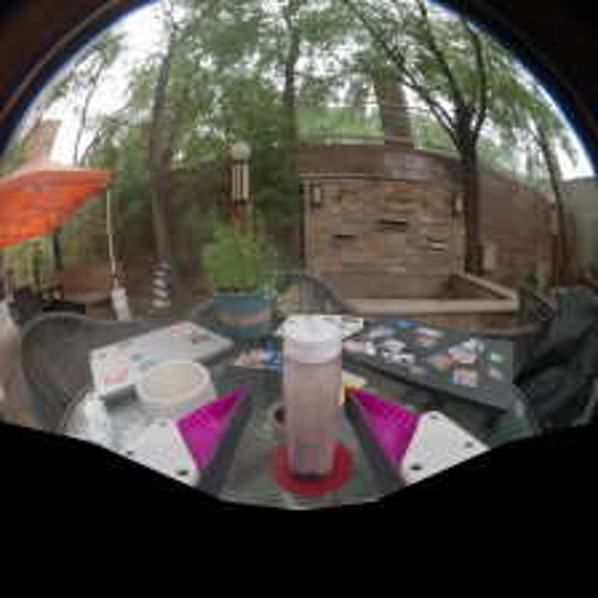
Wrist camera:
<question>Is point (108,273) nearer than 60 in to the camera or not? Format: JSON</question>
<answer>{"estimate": false}</answer>
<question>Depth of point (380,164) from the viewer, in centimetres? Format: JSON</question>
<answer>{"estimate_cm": 278.5}</answer>
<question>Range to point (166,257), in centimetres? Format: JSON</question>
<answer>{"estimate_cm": 292.8}</answer>
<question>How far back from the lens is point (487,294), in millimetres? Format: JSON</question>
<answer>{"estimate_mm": 2133}</answer>
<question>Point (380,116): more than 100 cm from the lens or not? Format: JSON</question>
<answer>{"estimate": true}</answer>
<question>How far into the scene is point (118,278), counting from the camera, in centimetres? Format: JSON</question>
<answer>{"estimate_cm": 261.6}</answer>
